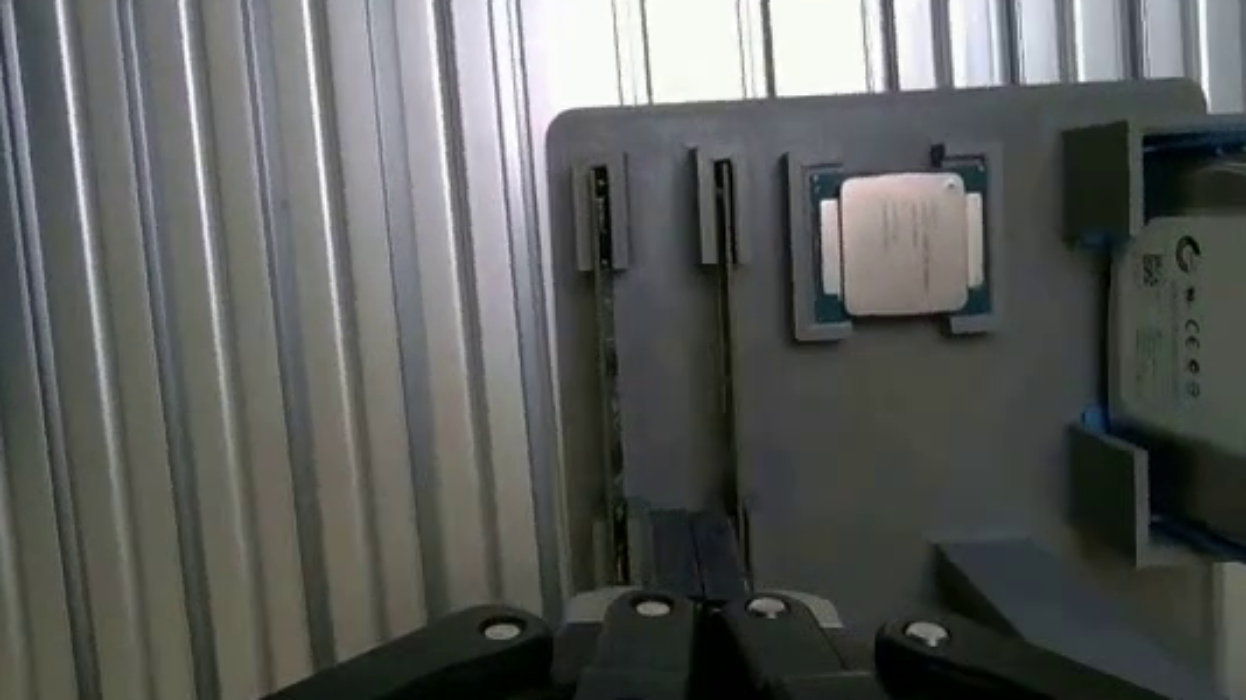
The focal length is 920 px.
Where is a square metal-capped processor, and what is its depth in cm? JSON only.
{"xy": [906, 239], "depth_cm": 27.4}
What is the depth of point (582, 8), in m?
0.29
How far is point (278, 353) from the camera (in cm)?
29.9
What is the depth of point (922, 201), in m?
0.27
